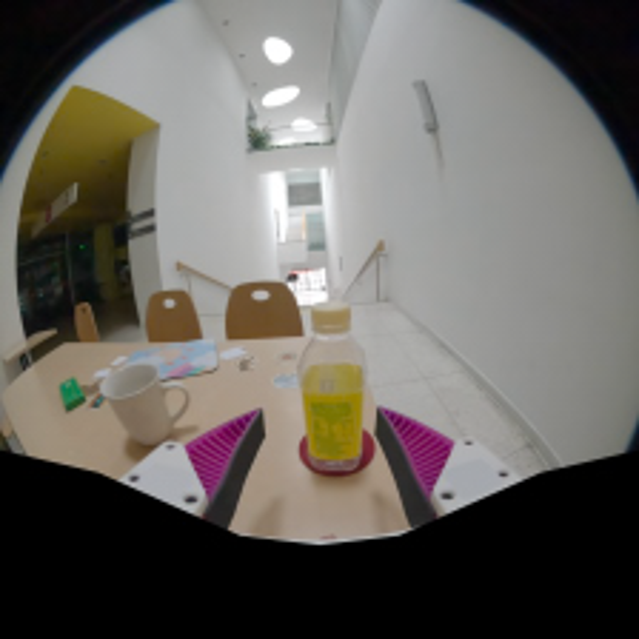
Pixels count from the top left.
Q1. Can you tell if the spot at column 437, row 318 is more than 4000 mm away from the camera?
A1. no

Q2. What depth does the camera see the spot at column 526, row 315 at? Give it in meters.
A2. 1.056 m

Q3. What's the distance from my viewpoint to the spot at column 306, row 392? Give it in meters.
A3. 0.201 m

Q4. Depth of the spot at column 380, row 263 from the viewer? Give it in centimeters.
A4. 392.5 cm

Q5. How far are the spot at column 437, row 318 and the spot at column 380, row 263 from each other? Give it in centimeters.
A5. 189.5 cm

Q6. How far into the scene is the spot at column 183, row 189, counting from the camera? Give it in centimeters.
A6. 334.1 cm

